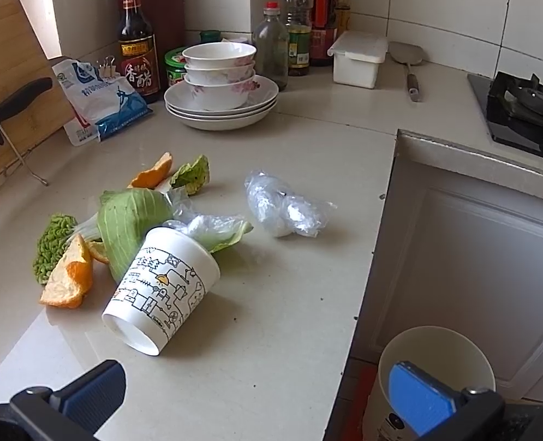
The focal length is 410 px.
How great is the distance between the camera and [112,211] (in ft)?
1.172

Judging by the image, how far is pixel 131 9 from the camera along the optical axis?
61.3 cm

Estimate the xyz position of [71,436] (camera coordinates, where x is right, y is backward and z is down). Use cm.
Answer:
(-4.1, -6.7, 4.3)

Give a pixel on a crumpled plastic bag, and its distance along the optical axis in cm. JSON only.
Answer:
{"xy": [288, 210], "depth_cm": 39.7}

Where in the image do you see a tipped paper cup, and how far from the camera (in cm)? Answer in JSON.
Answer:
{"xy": [162, 292], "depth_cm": 28.6}

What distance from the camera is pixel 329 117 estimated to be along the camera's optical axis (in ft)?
2.191

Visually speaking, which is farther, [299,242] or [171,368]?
[299,242]

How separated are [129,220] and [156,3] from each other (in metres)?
0.525

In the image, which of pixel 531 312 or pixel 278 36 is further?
pixel 531 312

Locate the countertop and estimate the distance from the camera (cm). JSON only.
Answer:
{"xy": [263, 338], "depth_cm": 32.0}

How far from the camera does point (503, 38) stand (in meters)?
0.920

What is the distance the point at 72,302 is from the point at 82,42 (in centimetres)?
54.8

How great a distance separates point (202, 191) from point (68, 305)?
0.717 ft

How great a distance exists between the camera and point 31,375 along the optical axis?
0.277 m

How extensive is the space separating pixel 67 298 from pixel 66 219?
11.8 cm

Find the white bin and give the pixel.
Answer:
(433, 363)

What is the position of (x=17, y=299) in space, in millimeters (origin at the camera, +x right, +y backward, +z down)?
(-251, -342, 72)

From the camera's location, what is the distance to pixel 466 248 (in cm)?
78.6

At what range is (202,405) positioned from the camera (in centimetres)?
27.0

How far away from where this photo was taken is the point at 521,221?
2.284ft

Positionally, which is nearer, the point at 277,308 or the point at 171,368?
the point at 171,368
